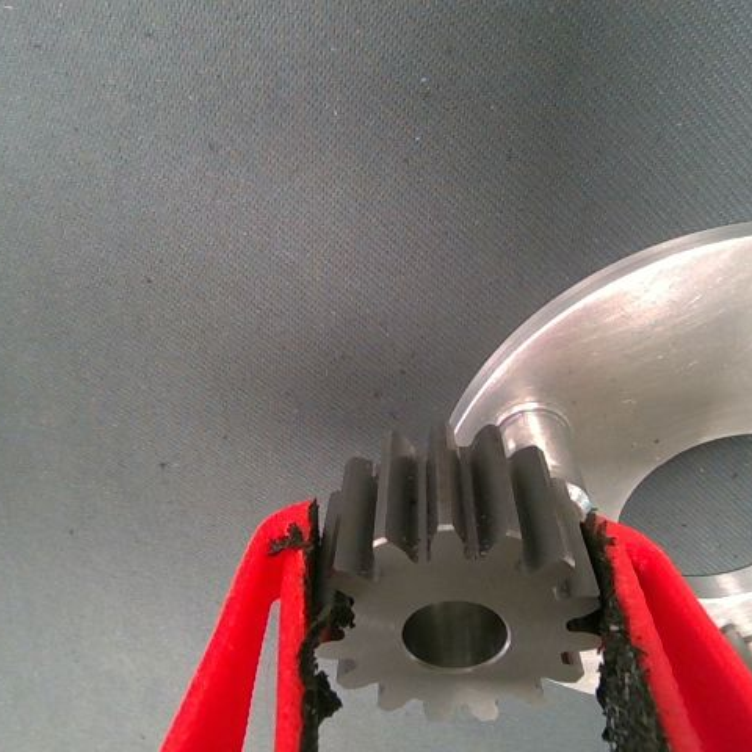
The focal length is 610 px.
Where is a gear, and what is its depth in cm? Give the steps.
Pixel: (455, 549)
Opposite edges: (320, 572), (591, 572)
Size in pixels = 591 - 320 = 271 px
Real size ≈ 3.6 cm
Depth = focal length × real size / size in pixels = 610 × 3.6 / 271 = 8.1 cm
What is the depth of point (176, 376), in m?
0.14
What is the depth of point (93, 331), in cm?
13.7
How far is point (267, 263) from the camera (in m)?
0.13
